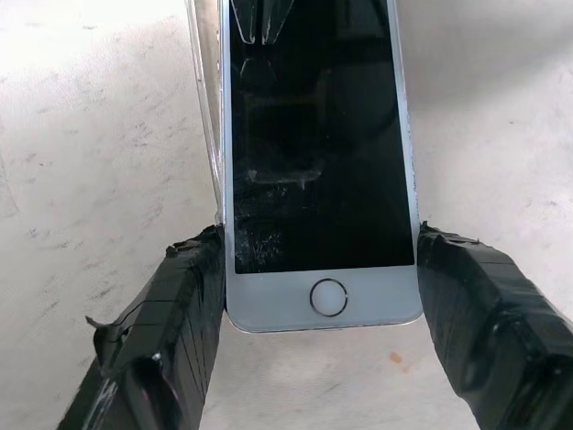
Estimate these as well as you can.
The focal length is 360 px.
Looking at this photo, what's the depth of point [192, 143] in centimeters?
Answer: Point [192, 143] has a depth from the camera of 11.5 cm.
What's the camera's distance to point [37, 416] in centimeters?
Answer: In this image, the depth of point [37, 416] is roughly 10.5 cm.
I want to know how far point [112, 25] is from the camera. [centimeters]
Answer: Point [112, 25] is at a depth of 11.6 cm.
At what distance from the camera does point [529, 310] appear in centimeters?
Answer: The depth of point [529, 310] is 6.1 cm.
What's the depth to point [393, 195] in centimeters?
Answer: Relative to the camera, point [393, 195] sits at a depth of 10.2 cm.
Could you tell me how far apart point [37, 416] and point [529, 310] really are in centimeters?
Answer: The actual distance between point [37, 416] and point [529, 310] is close to 13.1 cm.
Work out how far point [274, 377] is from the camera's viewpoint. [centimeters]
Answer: The range from the camera to point [274, 377] is 11.0 cm.
